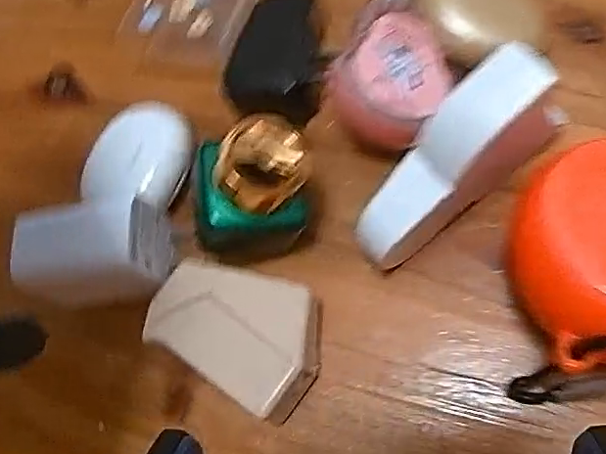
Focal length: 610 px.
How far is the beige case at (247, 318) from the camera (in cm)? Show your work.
Real size: about 4.0 cm
Opposite edges: (206, 379), (275, 278)
Size in pixels = sqrt((275 - 206)^2 + (379 - 278)^2) = 122 px
Distance = focal length * real size / size in pixels = 610 * 4.0 / 122 = 20.0 cm
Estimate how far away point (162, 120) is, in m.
0.224
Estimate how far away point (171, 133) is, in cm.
22.4
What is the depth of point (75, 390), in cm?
22.0
